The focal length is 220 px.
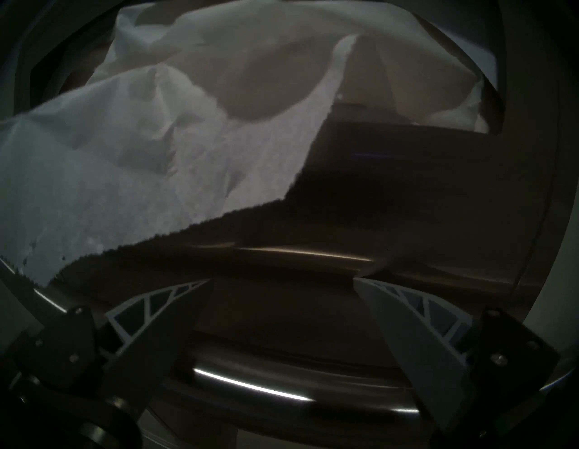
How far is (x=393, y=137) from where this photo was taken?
88mm

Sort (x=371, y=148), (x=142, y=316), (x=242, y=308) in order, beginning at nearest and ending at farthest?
(x=142, y=316)
(x=371, y=148)
(x=242, y=308)

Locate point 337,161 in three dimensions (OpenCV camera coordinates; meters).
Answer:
(0.025, -0.029, 0.103)

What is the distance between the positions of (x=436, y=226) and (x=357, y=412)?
3.49 inches

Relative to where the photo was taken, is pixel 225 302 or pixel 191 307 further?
pixel 225 302

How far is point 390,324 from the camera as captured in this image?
0.273 feet

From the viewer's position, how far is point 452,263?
0.354 ft

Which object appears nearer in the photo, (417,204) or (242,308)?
(417,204)

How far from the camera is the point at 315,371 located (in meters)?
0.086

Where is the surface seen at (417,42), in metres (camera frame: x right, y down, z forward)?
(0.061, -0.084, 0.084)

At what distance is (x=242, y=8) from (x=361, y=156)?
0.089 metres

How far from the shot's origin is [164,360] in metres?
0.072

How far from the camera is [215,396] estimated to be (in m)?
0.083

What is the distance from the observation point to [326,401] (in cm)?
7.6

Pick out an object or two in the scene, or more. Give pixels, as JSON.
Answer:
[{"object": "sheet", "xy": [125, 157]}]

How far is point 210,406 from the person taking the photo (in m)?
0.083

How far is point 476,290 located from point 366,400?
8.8 cm

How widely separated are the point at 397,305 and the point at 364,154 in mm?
65
